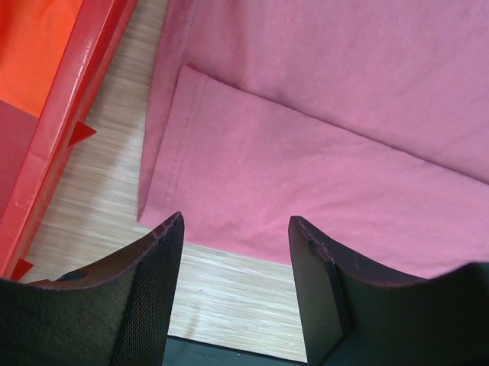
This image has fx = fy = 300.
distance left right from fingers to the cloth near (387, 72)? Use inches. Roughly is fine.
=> 4 inches right
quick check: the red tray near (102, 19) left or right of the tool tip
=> left
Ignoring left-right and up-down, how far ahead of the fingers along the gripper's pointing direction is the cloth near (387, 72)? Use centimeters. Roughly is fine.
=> 12 centimeters
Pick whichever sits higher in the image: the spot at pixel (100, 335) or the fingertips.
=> the fingertips
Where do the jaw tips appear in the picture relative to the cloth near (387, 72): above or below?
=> below
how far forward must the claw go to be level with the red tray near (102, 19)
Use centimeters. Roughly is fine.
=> 6 centimeters
